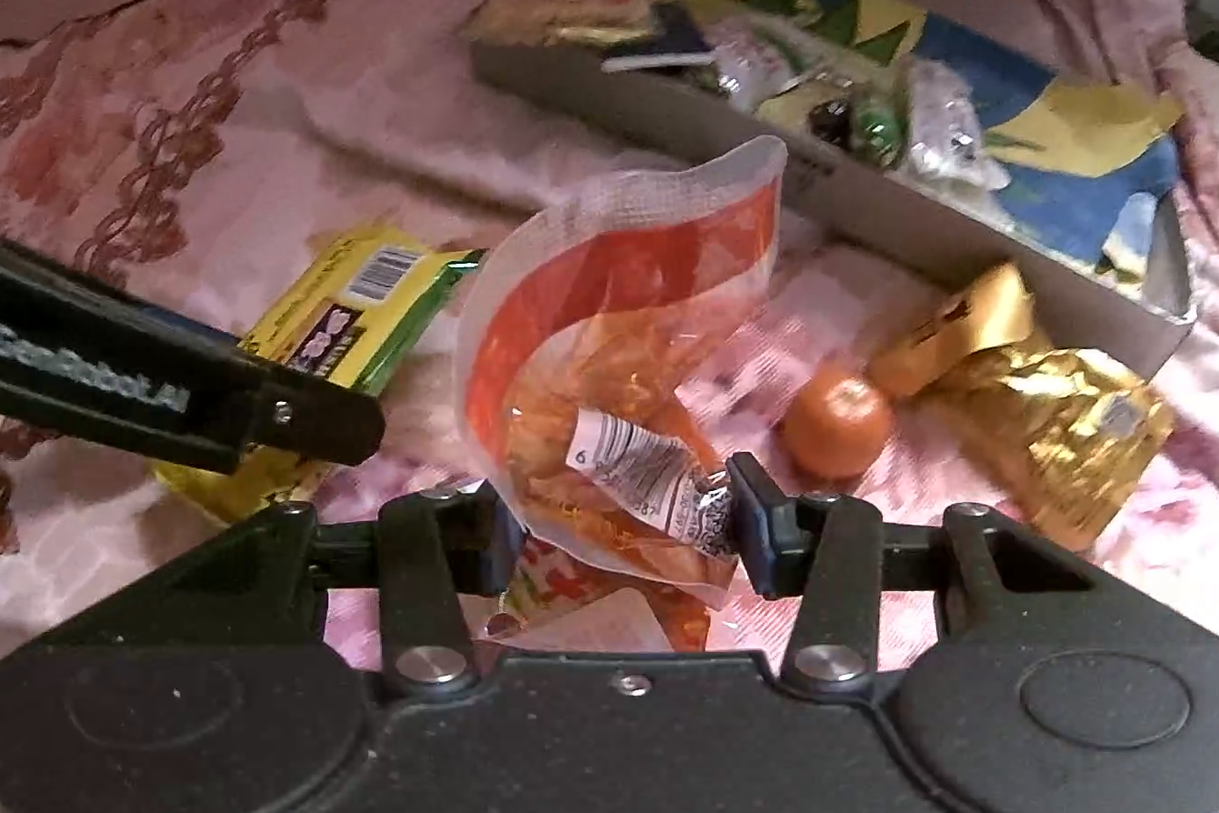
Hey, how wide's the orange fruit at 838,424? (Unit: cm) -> Something like 4 cm.
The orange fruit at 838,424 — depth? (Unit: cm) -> 20 cm, roughly.
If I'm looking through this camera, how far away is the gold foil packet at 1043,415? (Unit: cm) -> I'd say 20 cm.
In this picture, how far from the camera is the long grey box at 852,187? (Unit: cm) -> Depth: 25 cm.
